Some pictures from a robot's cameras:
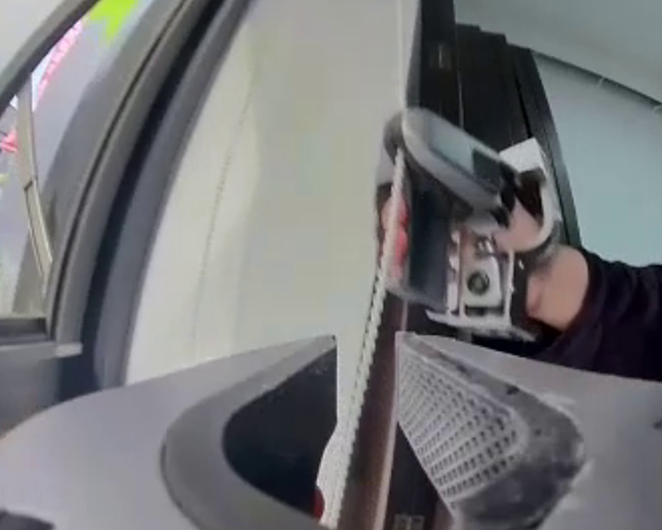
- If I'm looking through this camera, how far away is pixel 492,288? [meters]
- 0.206 m
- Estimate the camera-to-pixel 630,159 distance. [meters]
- 1.278 m
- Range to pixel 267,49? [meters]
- 0.323 m
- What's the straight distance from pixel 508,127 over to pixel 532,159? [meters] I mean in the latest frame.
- 0.358 m
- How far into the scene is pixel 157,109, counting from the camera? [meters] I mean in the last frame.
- 0.290 m
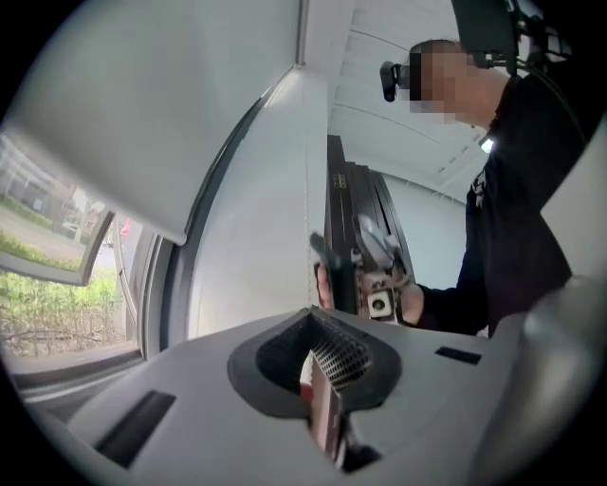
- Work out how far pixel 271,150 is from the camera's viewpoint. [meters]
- 0.336 m
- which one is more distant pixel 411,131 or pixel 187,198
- pixel 411,131
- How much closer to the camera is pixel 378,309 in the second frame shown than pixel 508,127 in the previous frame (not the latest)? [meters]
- 0.299 m
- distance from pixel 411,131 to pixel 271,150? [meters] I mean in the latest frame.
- 1.787 m
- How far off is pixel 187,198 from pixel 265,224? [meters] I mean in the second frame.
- 0.164 m
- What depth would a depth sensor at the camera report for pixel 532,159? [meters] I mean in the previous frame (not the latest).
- 0.199 m
